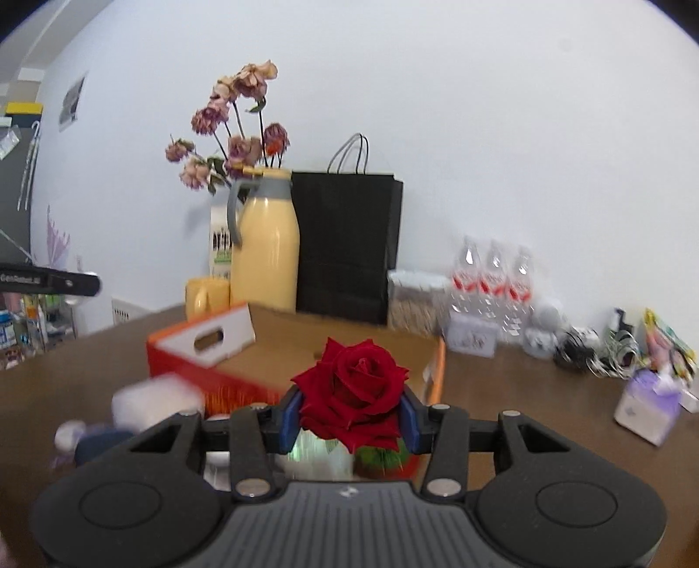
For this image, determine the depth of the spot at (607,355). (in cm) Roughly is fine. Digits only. 56
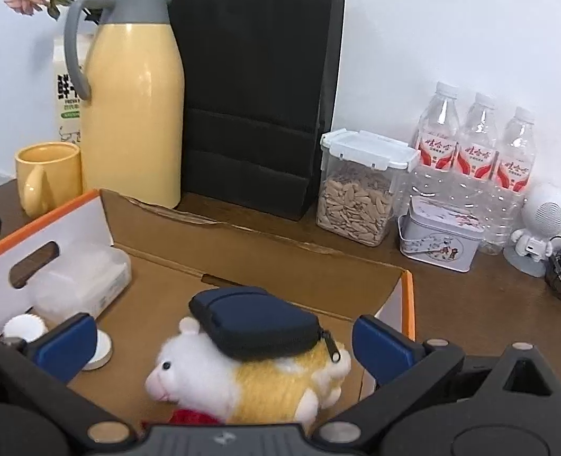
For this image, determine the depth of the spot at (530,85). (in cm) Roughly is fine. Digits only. 48
